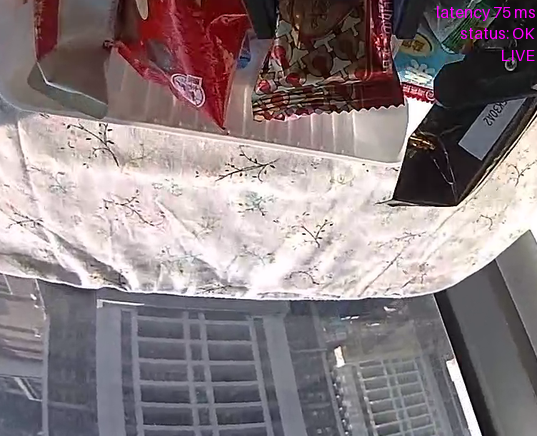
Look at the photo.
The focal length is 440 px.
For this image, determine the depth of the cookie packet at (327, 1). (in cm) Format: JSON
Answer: {"estimate_cm": 10.1}
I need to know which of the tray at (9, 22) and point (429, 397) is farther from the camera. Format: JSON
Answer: {"estimate": "point (429, 397)"}
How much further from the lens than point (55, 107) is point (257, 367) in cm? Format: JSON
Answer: {"estimate_cm": 30.2}
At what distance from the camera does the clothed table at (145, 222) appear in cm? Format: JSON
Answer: {"estimate_cm": 36.7}
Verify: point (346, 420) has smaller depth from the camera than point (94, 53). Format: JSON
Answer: {"estimate": false}
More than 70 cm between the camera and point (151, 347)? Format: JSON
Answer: {"estimate": false}
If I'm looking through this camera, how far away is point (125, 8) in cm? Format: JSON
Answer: {"estimate_cm": 16.0}
